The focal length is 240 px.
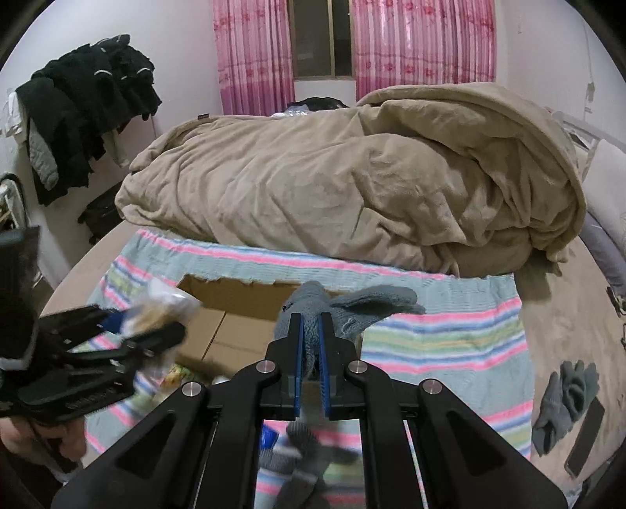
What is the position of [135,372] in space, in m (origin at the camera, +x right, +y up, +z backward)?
(-0.100, -0.067, -0.100)

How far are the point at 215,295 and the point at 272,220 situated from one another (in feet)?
0.569

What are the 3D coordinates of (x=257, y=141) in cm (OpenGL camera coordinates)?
(-14.4, 31.8, -60.3)

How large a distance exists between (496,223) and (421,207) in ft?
0.496

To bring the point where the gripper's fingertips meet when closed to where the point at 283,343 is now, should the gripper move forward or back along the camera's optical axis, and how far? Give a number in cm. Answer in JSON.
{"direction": "back", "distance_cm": 2.9}

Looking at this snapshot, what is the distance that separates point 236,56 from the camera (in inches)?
75.90

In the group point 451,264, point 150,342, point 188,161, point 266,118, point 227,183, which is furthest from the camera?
point 266,118

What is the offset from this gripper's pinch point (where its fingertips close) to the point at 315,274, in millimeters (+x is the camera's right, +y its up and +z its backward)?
(8, 8, -254)

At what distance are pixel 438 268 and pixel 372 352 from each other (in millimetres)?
211

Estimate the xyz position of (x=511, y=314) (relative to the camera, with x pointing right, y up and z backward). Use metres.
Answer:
(0.315, -0.089, -0.269)

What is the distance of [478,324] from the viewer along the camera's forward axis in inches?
11.60

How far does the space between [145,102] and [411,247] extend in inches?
71.93

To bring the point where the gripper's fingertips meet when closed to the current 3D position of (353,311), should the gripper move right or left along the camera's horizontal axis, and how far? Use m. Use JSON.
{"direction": "right", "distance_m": 0.025}

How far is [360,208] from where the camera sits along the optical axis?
37.3 centimetres

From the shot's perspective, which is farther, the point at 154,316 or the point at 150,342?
the point at 154,316

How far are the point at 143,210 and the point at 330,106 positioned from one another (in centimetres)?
97.6

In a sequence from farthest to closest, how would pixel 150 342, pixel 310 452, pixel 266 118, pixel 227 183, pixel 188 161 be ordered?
pixel 266 118 → pixel 188 161 → pixel 227 183 → pixel 310 452 → pixel 150 342

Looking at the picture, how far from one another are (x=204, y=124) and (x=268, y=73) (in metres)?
2.028

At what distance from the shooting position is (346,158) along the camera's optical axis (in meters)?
0.376

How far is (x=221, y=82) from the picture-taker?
2209 mm

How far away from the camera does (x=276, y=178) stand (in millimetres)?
430

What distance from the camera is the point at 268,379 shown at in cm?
7.6

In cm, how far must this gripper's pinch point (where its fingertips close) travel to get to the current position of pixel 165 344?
10.3

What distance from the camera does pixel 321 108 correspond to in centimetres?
98.1

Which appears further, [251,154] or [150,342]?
[251,154]

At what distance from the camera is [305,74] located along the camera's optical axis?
213.8cm

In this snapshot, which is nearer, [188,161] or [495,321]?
[495,321]
